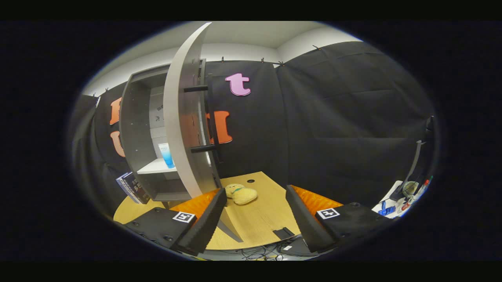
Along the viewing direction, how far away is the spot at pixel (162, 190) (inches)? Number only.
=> 24.7
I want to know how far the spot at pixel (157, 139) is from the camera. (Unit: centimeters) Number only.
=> 73.3
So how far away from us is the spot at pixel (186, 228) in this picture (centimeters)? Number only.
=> 6.3
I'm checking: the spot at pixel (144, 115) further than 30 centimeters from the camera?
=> Yes
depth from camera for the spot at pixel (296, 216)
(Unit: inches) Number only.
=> 4.1
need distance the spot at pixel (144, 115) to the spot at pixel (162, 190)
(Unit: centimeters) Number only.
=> 51.0
